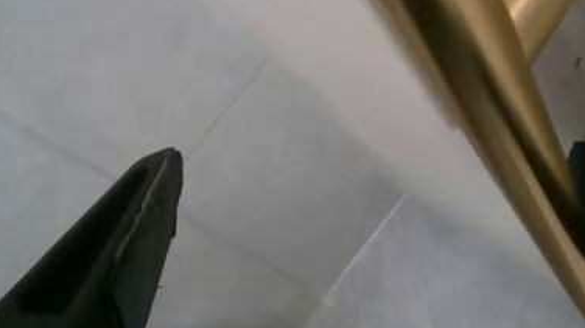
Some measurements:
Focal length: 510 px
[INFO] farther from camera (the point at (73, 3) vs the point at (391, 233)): The point at (391, 233)
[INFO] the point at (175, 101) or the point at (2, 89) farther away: The point at (175, 101)
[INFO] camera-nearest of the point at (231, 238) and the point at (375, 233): The point at (231, 238)
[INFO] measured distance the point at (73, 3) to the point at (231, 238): 0.359 m
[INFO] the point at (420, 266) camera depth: 0.803 m
